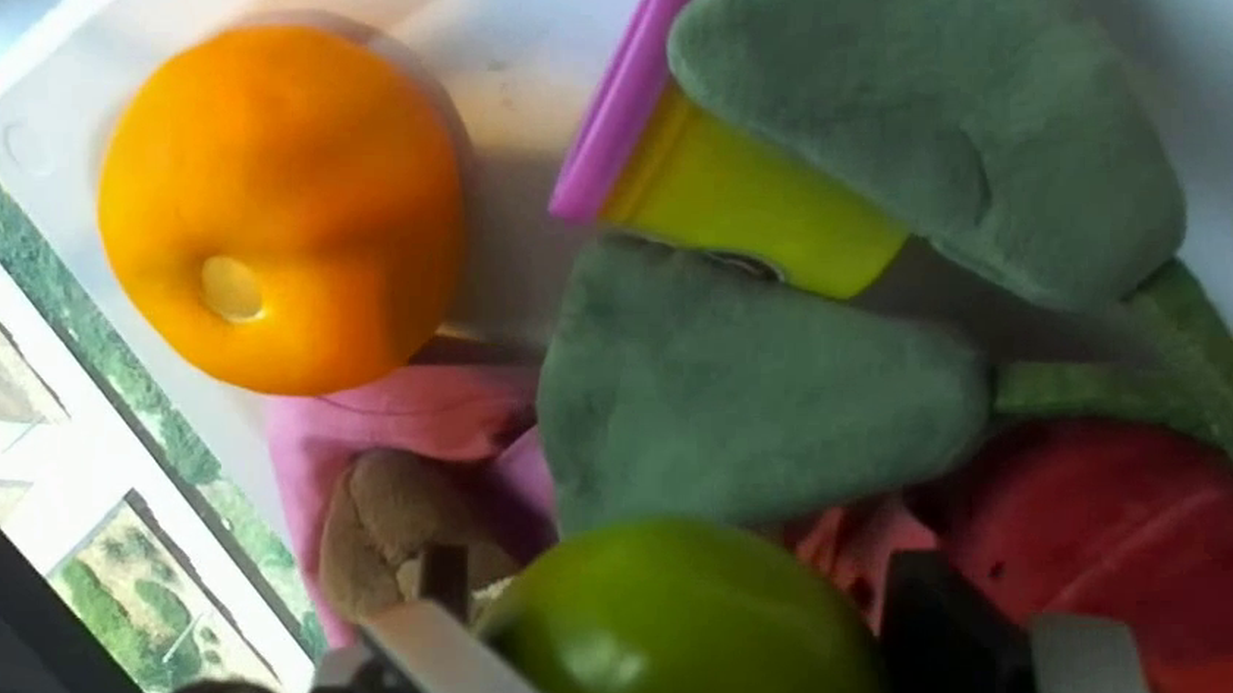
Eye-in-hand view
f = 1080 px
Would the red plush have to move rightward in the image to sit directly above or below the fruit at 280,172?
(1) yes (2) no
2
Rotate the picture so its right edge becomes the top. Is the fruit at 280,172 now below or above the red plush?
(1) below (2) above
1
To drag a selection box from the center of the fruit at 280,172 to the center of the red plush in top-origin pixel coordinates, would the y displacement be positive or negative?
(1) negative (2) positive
2
